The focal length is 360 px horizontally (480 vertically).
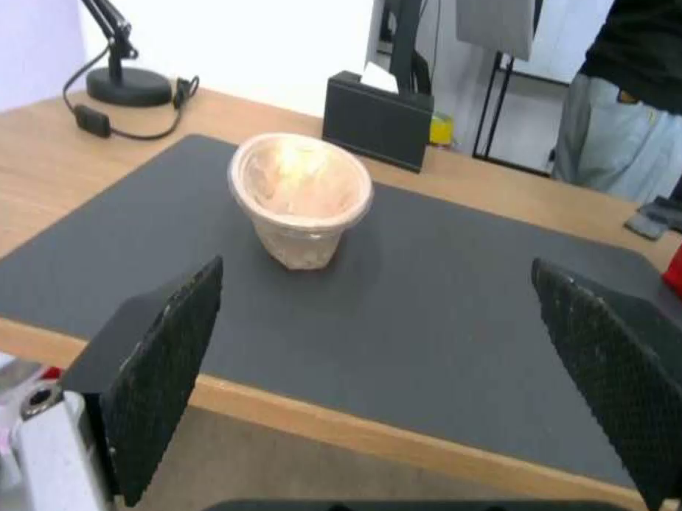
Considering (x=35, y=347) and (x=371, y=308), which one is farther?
(x=371, y=308)

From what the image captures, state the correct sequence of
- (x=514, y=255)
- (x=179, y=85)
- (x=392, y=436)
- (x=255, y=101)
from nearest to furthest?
(x=392, y=436) < (x=514, y=255) < (x=179, y=85) < (x=255, y=101)

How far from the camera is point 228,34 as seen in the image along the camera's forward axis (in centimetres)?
79.8

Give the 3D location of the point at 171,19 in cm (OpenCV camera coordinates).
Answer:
(-38.5, -40.3, 80.2)

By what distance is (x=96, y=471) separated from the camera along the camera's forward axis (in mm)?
66

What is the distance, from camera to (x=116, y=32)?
24.89 inches

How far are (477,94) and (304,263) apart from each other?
2.626 meters

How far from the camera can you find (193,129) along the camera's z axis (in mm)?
627

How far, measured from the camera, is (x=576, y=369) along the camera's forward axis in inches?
3.69

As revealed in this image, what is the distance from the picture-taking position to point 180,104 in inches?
27.09

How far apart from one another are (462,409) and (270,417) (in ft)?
0.481

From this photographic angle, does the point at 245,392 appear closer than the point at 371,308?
Yes

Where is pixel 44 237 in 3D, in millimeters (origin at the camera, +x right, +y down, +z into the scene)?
(-281, -13, 332)

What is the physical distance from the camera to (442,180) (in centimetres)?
67.5

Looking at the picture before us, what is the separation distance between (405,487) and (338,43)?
966 millimetres

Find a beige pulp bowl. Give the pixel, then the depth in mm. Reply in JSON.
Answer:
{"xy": [301, 199], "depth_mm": 440}

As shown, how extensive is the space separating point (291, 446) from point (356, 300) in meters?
0.900

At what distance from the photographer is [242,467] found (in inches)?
41.25
